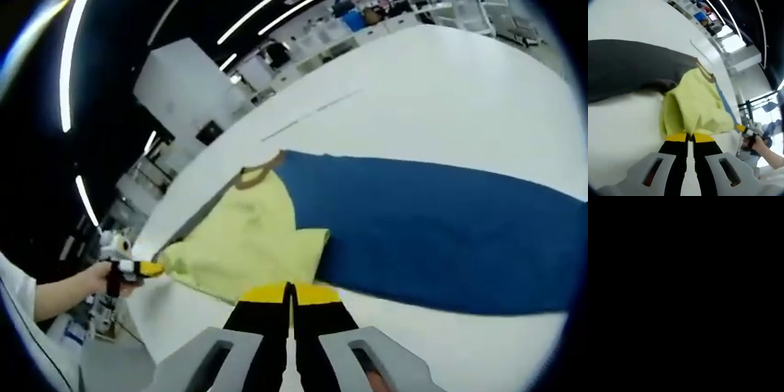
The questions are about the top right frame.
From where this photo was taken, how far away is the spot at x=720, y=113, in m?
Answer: ~0.264 m.
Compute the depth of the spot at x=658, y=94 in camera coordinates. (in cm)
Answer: ~14.3 cm.
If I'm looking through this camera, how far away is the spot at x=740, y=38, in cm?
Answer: ~380.0 cm.
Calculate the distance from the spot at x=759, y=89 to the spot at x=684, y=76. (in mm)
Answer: ~4937 mm.
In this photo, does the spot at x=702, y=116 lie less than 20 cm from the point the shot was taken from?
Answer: Yes.
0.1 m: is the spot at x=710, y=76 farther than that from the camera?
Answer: Yes.
